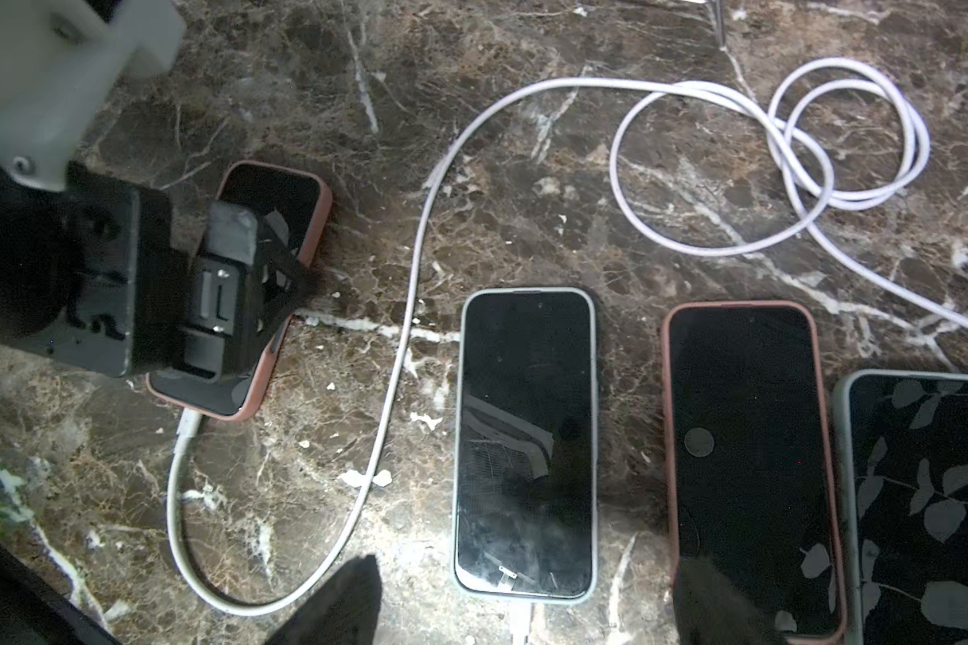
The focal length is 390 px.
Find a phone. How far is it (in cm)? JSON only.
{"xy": [528, 393], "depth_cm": 20.7}
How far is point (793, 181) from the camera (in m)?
0.214
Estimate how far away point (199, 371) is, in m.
0.159
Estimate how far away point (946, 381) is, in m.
0.185
